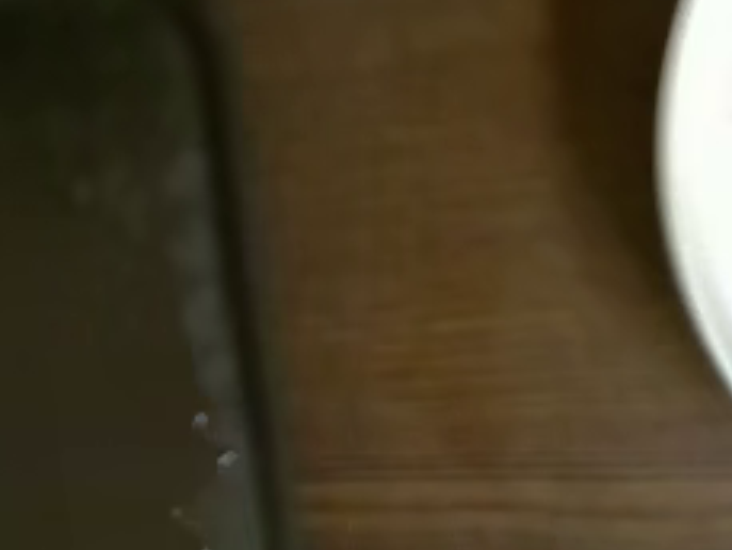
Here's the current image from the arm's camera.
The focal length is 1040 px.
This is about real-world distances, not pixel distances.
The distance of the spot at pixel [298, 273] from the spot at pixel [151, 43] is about 72 mm.
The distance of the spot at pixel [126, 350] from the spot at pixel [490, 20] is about 123 mm.
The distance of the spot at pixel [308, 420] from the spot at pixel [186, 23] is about 107 mm.
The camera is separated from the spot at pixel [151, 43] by 269 mm.
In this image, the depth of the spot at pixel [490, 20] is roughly 256 mm.
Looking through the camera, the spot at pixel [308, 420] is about 261 mm away.
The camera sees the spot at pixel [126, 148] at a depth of 269 mm.
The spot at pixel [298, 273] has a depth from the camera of 262 mm.
